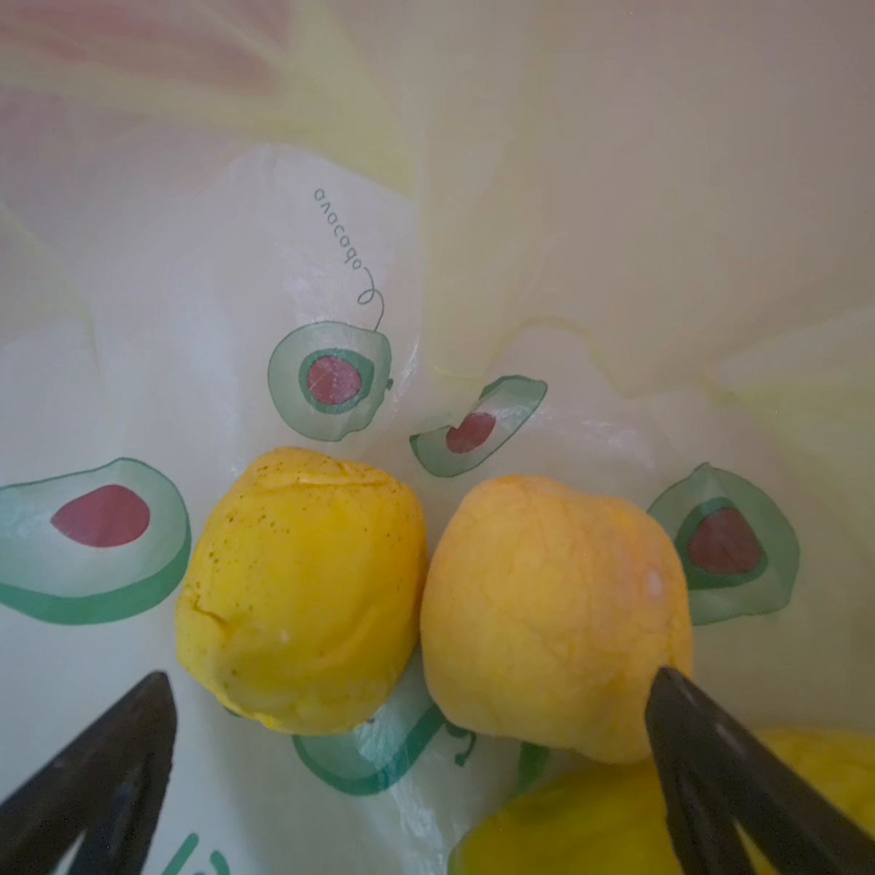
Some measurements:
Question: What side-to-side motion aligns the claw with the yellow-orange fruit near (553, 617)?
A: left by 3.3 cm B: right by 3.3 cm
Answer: B: right by 3.3 cm

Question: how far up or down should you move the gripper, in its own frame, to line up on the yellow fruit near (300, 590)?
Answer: up by 0.2 cm

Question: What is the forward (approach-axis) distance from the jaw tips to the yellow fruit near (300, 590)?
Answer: 2.4 cm

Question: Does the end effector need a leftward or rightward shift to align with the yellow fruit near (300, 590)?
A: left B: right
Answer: A: left

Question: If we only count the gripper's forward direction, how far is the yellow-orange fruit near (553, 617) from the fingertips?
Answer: 1.4 cm

